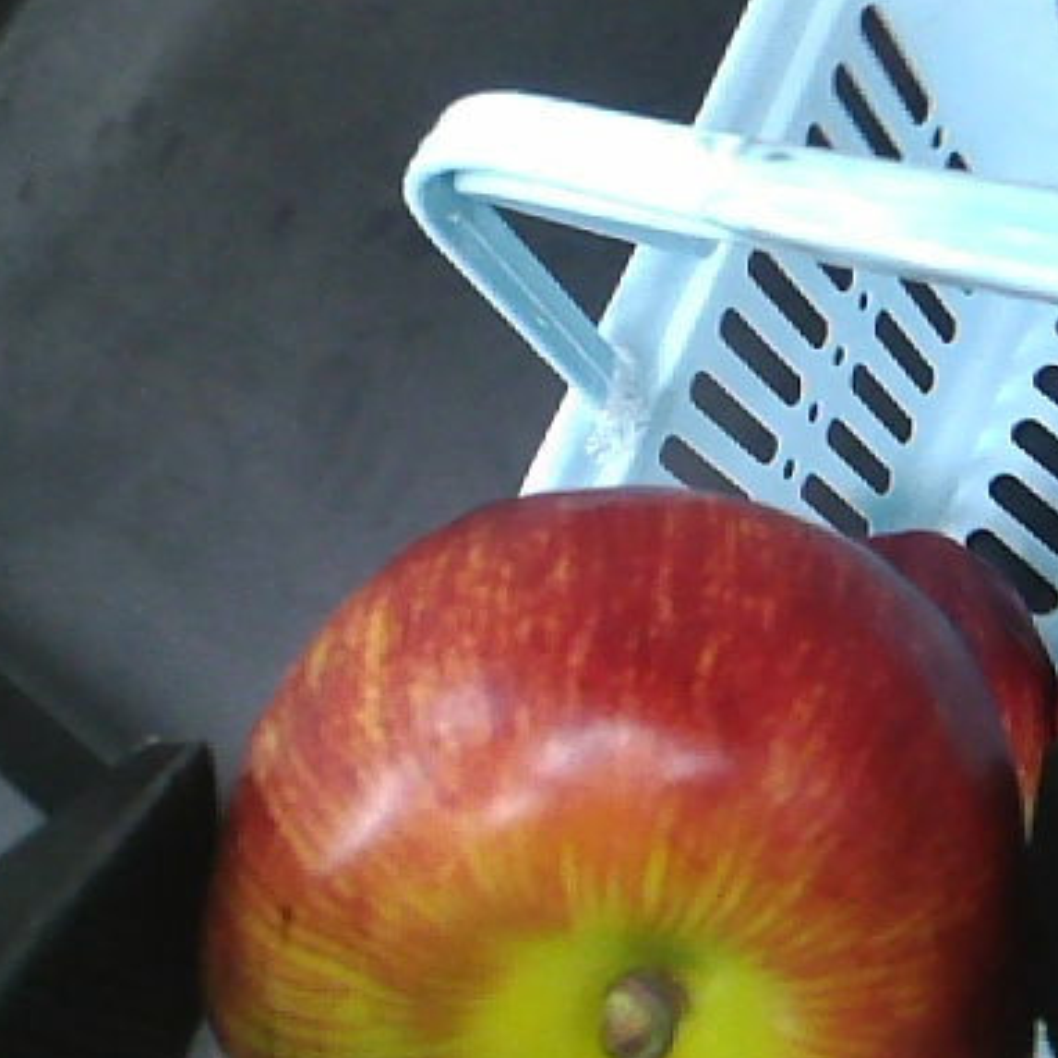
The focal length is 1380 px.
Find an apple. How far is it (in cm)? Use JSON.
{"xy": [619, 882], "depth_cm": 9.4}
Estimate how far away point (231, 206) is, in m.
0.60
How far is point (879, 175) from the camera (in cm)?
16.1
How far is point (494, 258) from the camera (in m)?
0.24
